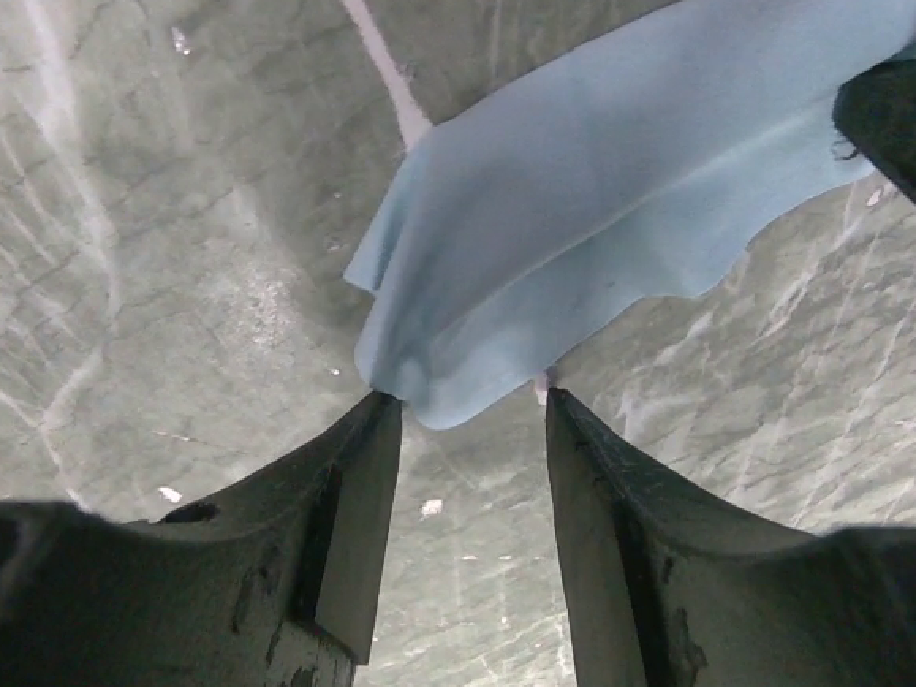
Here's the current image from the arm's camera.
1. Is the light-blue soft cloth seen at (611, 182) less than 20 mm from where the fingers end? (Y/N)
N
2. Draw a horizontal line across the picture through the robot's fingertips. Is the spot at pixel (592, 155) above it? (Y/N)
Y
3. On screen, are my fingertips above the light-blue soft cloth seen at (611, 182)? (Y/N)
N
